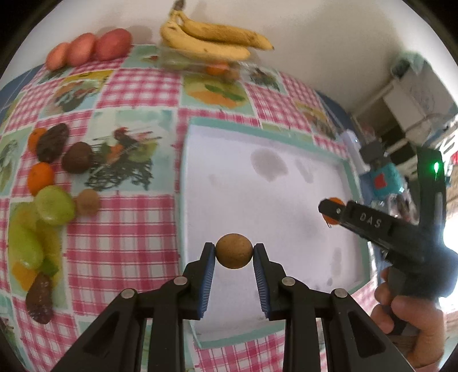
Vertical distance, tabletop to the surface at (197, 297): 98 millimeters
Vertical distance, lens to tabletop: 175 millimeters
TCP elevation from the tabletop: 48 millimeters
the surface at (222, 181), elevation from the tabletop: 0 millimeters
